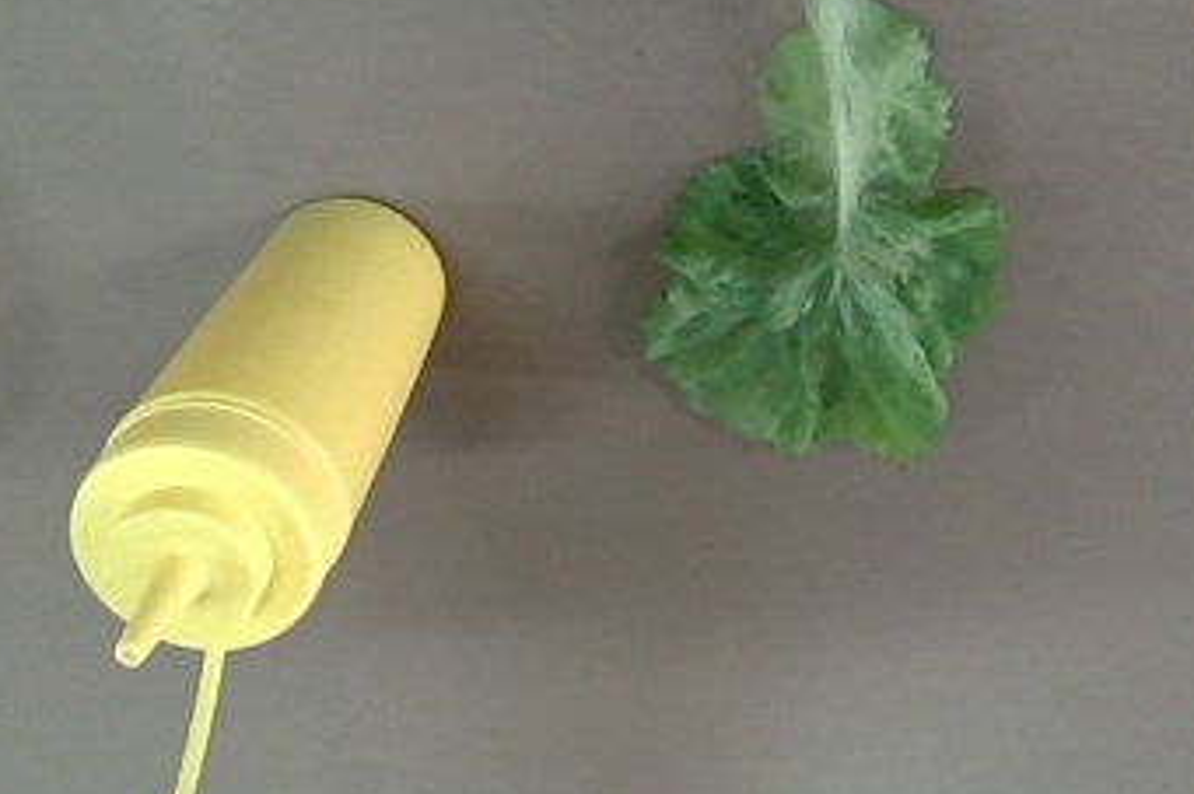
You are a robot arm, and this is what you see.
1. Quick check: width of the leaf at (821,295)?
0.107 metres
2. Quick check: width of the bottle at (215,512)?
0.060 metres
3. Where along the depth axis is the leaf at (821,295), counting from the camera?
0.454 metres
